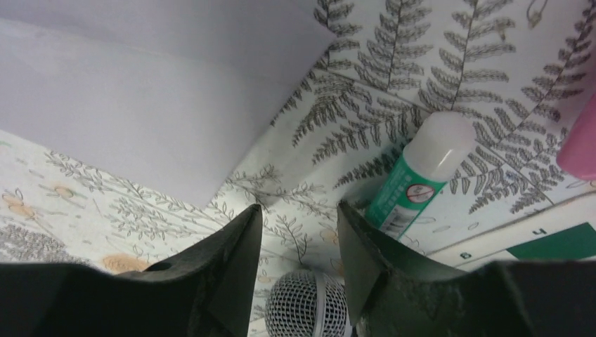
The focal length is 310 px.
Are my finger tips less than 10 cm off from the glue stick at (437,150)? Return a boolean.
True
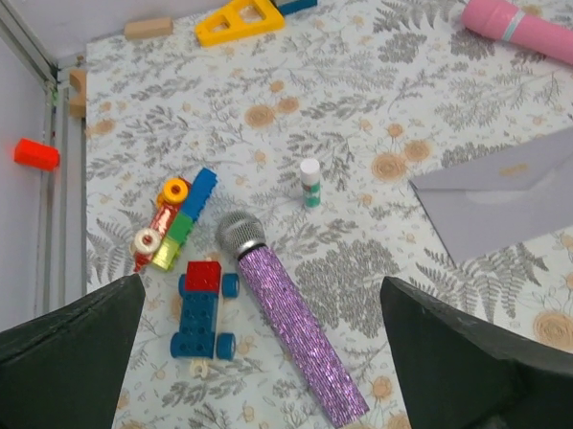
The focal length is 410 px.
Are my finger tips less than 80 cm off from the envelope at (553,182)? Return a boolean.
True
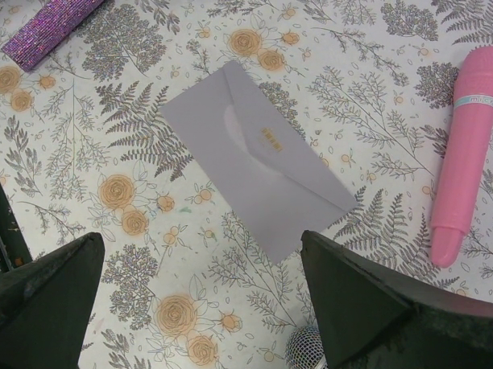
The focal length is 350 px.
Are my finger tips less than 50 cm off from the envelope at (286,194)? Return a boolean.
True
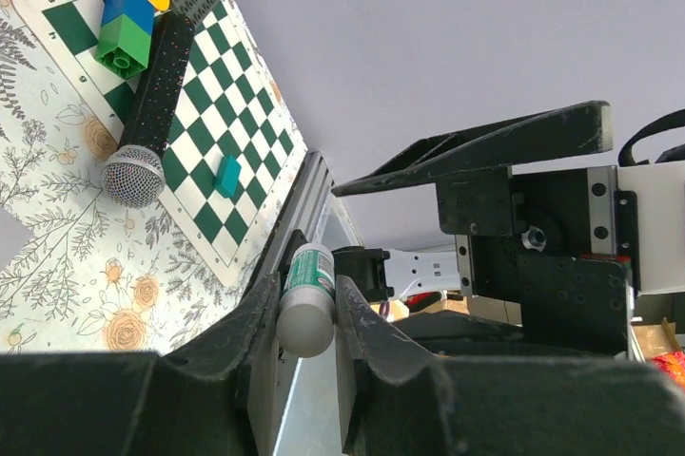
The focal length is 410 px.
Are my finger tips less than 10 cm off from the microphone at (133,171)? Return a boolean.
False
